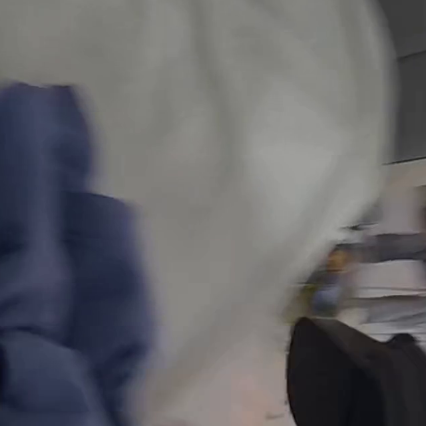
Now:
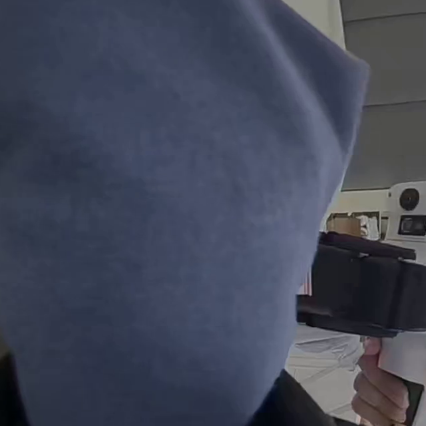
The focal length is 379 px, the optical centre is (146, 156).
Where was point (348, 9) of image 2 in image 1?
out of view
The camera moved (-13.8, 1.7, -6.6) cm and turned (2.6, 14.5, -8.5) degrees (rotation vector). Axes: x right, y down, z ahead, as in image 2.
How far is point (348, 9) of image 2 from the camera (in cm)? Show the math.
In image 1: out of view, so can't triangulate
Estimated depth ≈ 62.8 cm
